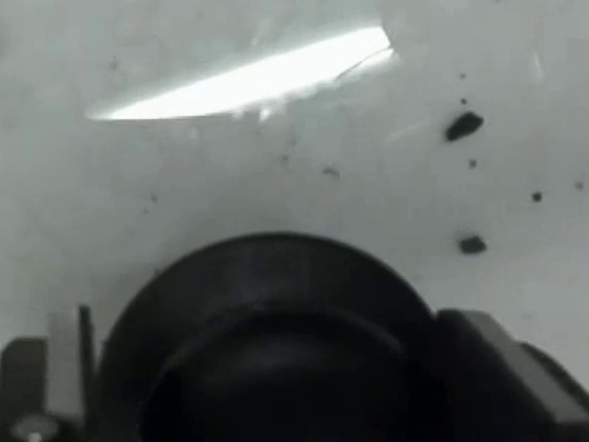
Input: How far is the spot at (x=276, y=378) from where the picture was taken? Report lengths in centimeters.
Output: 16 centimeters
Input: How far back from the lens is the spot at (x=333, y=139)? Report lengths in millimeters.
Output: 217 millimeters
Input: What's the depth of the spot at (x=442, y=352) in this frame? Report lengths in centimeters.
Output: 17 centimeters
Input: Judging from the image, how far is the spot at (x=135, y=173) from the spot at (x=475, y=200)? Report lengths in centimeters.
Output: 7 centimeters
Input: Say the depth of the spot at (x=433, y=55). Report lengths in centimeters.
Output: 22 centimeters
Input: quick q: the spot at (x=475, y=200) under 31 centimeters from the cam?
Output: Yep
